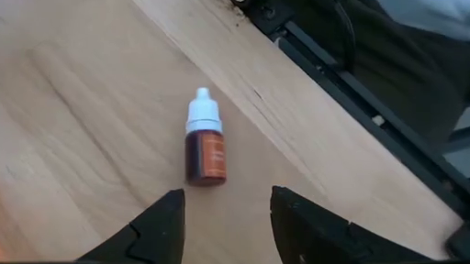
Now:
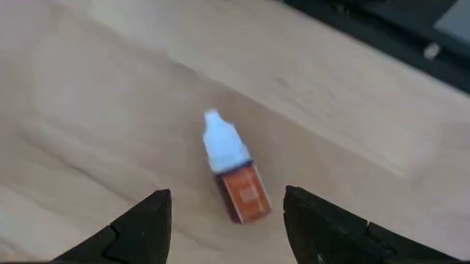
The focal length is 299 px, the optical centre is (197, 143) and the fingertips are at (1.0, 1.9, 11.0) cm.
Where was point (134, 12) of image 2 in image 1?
[164, 8]
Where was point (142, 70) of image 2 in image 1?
[153, 47]
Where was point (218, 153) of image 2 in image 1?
[198, 117]
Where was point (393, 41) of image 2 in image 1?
[351, 102]
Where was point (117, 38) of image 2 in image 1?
[144, 20]
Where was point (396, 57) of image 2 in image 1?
[349, 113]
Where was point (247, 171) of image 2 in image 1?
[219, 139]
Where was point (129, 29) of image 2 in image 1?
[156, 17]
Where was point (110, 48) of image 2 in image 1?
[135, 23]
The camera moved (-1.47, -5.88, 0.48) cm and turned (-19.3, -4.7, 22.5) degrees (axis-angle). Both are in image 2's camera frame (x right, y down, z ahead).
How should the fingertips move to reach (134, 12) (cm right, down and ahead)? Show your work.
Match in image 1: (164, 8)
Lens distortion: small
Without the rotation = (164, 8) rotated by (19.3, 4.7, -22.5) degrees = (101, -109)
Shift in y = -109 - 12 = -121 px
Pixels from centre = -109 - 143 = -252 px
Depth = (focal length * move down - pixels from centre * move ahead) / shift = (299 * (-5.88) - (-252) * 0.48) / (-121) = (-1758.12 - (-120.96)) / (-121) = -1637.16 / (-121) = 13.5 cm
Right of the camera = (x - centre x) * depth / focal length = (134 - 197) * 13.5 / 299 = -2.8 cm
Down from the camera = (y - centre y) * depth / focal length = (12 - 143) * 13.5 / 299 = -5.9 cm
From the fingertips = (right, down, depth) - fingertips = (-2.8, -5.9, 13.5) - (1.0, 1.9, 11.0) = (-3.8, -7.8, 2.5) cm
Between the fingers? no
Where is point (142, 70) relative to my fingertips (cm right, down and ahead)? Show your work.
Match in image 1: (153, 47)
Lens distortion: small
Without the rotation = (153, 47) rotated by (19.3, 4.7, -22.5) degrees = (112, -52)
Shift in y = -52 - 70 = -122 px
Pixels from centre = -52 - 143 = -195 px
Depth = (focal length * move down - pixels from centre * move ahead) / shift = (299 * (-5.88) - (-195) * 0.48) / (-122) = (-1758.12 - (-93.6)) / (-122) = -1664.52 / (-122) = 13.6 cm
Right of the camera = (x - centre x) * depth / focal length = (142 - 197) * 13.6 / 299 = -2.5 cm
Down from the camera = (y - centre y) * depth / focal length = (70 - 143) * 13.6 / 299 = -3.3 cm
From the fingertips = (right, down, depth) - fingertips = (-2.5, -3.3, 13.6) - (1.0, 1.9, 11.0) = (-3.5, -5.2, 2.6) cm
Between the fingers? no
